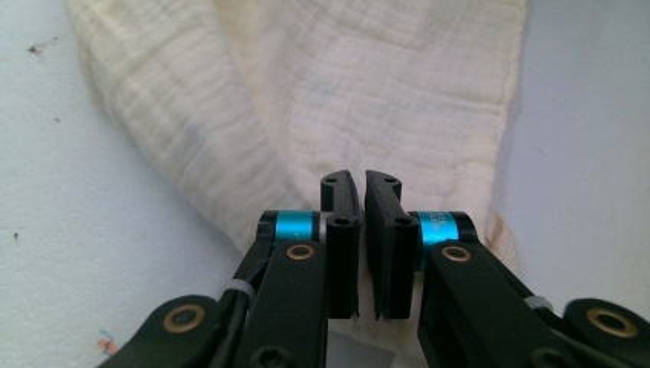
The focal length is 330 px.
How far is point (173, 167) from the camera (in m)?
0.101
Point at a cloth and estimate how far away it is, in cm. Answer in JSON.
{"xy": [269, 94], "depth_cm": 12.7}
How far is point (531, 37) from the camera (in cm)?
16.3
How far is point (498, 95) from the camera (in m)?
0.147
